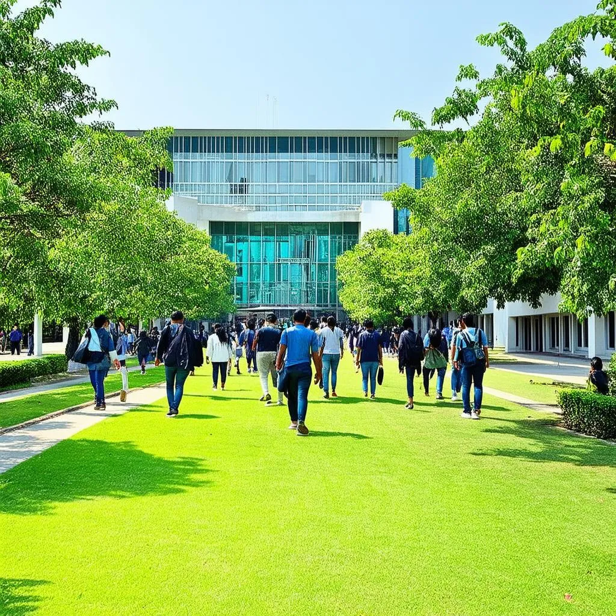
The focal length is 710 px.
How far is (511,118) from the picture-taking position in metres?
10.4

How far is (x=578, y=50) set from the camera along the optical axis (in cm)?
1022

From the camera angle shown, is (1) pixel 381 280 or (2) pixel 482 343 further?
(1) pixel 381 280

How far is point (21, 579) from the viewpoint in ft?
15.1

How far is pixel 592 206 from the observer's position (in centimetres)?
801

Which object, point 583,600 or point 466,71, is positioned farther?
point 466,71

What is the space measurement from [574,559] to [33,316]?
1782 centimetres

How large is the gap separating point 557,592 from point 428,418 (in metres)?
8.66

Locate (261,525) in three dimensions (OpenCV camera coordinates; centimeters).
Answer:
(-38, 178, 582)

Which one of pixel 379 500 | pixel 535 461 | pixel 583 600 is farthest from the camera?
pixel 535 461

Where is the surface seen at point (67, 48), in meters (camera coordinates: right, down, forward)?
(-4.53, -4.90, 13.38)

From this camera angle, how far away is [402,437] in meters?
10.6

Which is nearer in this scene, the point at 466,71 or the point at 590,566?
the point at 590,566

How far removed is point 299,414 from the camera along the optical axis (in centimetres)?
1055

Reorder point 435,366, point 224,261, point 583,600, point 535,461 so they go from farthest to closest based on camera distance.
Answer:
point 224,261 → point 435,366 → point 535,461 → point 583,600

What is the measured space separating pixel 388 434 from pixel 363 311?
35.6m

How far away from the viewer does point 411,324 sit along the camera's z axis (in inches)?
637

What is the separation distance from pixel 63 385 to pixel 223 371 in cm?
557

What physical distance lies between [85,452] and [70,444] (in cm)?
67

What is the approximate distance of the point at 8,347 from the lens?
48.2m

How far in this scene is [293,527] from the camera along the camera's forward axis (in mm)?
5789

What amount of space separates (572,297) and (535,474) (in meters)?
2.68

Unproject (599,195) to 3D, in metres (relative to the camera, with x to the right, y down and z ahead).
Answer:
(3.31, -1.28, 8.05)
